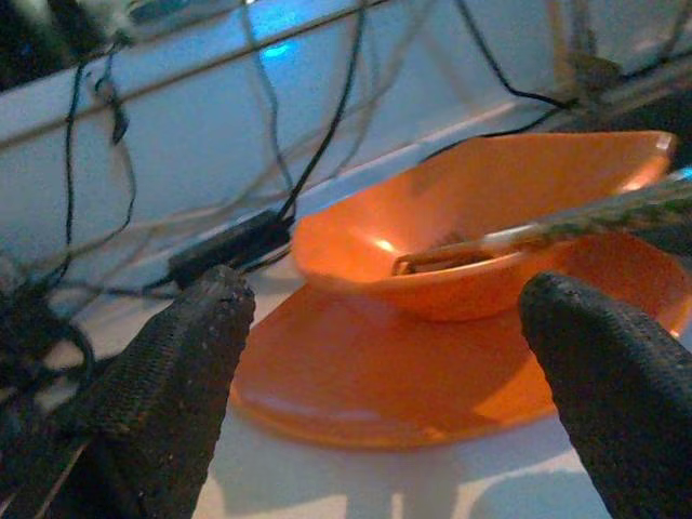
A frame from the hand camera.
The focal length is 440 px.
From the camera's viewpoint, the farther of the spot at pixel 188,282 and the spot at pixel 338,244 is the spot at pixel 188,282.
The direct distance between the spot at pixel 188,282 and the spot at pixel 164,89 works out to twenty centimetres.
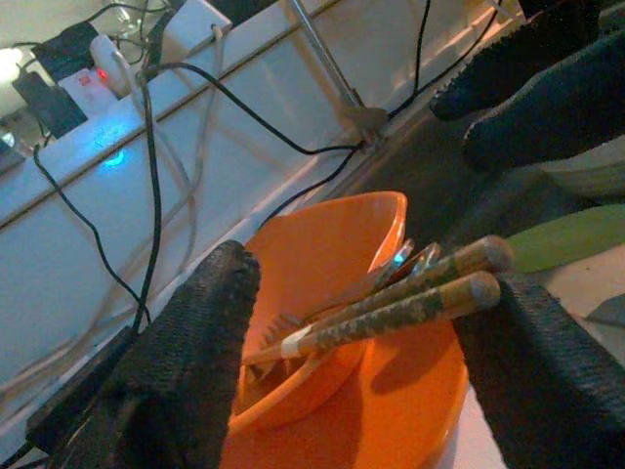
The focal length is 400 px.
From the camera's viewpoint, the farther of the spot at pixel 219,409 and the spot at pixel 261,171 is the spot at pixel 261,171.
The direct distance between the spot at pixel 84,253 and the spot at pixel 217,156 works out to nineteen centimetres.
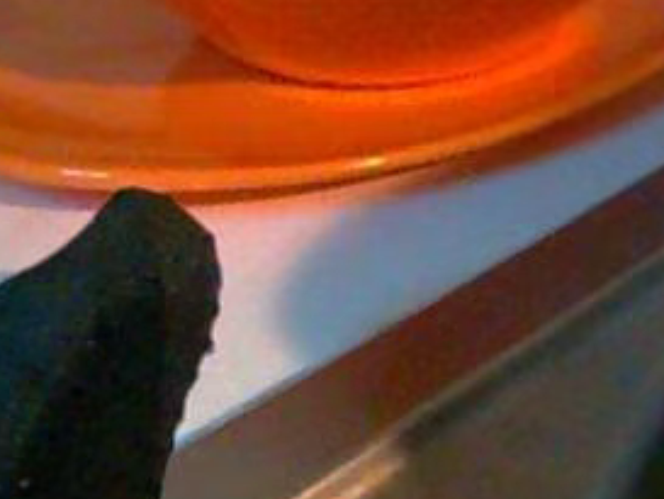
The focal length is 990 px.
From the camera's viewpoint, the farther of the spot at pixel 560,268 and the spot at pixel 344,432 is the spot at pixel 560,268.
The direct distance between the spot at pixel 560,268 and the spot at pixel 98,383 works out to eleven centimetres.
